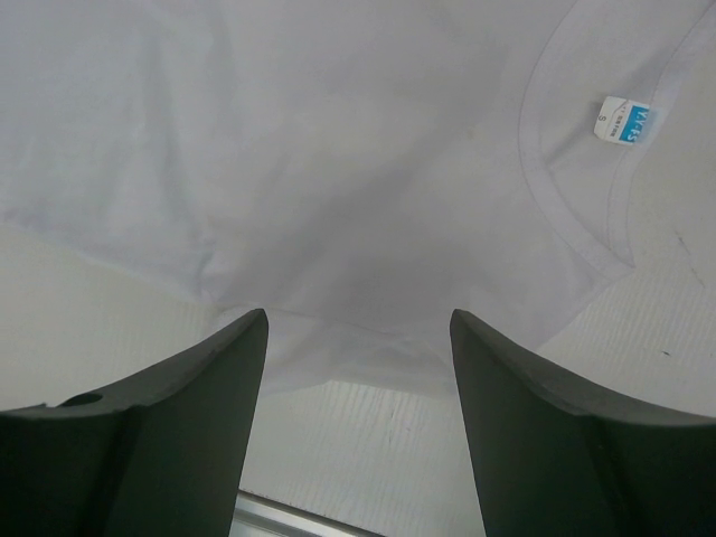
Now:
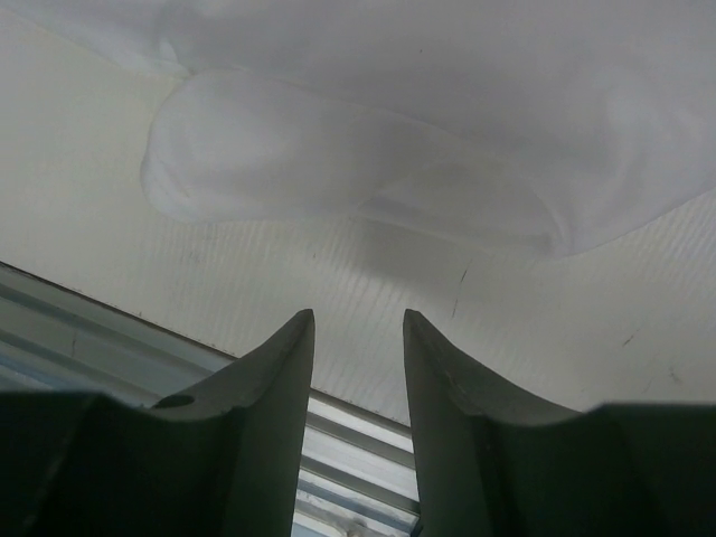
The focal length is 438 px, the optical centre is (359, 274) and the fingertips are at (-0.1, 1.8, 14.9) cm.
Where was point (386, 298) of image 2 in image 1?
[367, 442]
